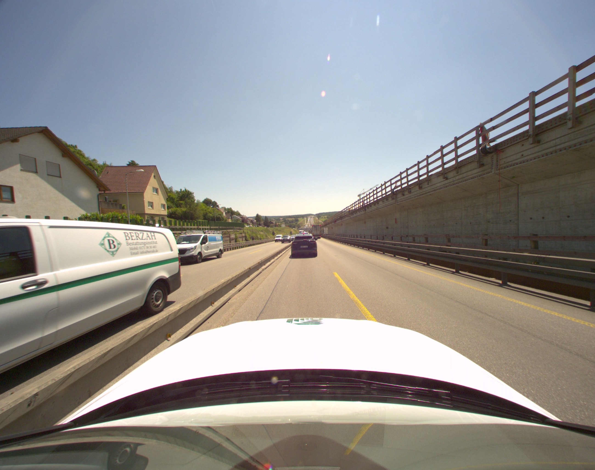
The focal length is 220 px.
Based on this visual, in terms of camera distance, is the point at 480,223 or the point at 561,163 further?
the point at 480,223

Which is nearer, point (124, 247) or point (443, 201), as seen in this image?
point (124, 247)

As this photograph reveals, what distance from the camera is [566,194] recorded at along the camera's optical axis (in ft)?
25.3

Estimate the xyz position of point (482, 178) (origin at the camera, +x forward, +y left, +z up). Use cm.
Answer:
(1009, -820, 248)

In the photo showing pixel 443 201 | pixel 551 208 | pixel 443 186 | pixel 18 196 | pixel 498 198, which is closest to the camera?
pixel 551 208

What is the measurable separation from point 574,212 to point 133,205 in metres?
46.8

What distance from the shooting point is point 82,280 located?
303cm

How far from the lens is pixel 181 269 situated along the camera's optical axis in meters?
5.48

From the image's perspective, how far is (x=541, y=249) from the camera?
23.5ft

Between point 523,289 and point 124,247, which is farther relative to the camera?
point 523,289

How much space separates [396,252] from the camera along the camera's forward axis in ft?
46.0

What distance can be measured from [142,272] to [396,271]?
317 inches

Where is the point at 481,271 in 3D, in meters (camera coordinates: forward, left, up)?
(8.24, -6.67, -1.38)

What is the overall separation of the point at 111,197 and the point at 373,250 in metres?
41.1

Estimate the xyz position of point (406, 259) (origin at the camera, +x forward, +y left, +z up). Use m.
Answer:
(12.53, -5.92, -1.43)

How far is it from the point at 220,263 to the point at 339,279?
342 inches

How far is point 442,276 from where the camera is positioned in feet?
25.2

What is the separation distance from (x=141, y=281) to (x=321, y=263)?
843 cm

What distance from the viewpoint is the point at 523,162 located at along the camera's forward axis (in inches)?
322

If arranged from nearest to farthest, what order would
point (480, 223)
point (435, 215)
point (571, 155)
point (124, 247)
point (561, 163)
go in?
1. point (124, 247)
2. point (571, 155)
3. point (561, 163)
4. point (480, 223)
5. point (435, 215)

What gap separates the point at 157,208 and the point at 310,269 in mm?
41405

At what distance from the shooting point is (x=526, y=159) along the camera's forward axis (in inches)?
317

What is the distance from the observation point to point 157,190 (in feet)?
135
